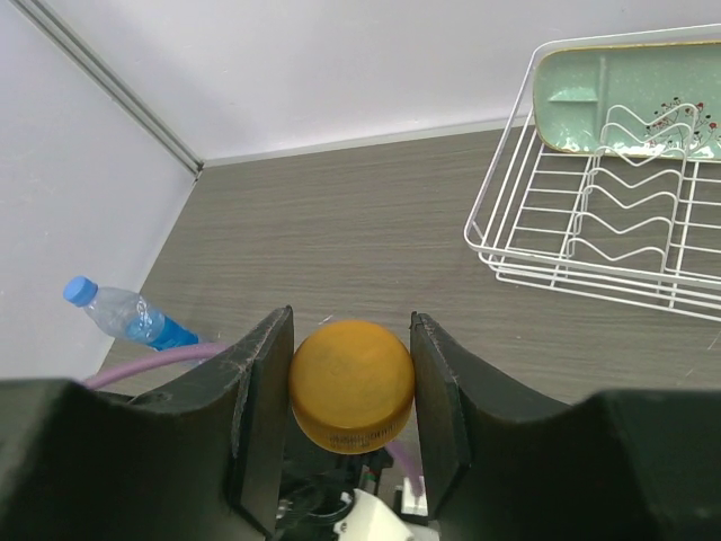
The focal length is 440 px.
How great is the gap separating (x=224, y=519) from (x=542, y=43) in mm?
647

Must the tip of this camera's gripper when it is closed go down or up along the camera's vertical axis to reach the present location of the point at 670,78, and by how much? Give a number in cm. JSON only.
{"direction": "up", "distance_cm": 21.5}

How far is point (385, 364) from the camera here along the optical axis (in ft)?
0.424

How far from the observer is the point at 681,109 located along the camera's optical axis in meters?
0.465

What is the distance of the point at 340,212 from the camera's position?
2.325 ft

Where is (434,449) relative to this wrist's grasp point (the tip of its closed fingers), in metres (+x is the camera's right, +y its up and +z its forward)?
(0.020, -0.025, -0.045)

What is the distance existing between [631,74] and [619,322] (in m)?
0.263

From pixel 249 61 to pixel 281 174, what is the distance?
199 mm

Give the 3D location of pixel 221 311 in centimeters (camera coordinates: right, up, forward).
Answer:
(-22.5, -6.7, 70.5)

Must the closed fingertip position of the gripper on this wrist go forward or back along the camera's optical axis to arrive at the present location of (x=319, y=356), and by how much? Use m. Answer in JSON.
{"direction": "back", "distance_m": 0.018}

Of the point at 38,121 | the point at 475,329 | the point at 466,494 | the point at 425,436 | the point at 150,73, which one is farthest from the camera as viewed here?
the point at 150,73

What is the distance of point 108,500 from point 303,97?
2.569 feet

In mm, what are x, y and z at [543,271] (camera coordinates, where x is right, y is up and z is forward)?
(205, -1, 497)

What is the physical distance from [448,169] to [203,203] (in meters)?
0.505

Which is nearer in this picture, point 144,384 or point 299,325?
point 299,325

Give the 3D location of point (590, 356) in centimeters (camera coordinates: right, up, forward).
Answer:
(23.4, -8.9, 44.9)

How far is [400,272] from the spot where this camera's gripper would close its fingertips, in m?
0.455

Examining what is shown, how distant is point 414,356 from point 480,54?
0.585m

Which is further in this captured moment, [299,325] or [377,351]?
[299,325]

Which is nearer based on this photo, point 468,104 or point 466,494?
point 466,494

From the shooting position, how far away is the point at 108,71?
2.660ft

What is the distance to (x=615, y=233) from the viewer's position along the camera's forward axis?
49.5cm

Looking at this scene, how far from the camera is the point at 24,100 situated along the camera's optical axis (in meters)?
0.711

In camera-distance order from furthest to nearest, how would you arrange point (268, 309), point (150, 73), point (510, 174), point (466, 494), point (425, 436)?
point (150, 73)
point (268, 309)
point (510, 174)
point (425, 436)
point (466, 494)

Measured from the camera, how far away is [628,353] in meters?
0.436

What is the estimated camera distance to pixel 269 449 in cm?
10.7

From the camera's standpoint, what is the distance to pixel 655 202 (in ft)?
1.615
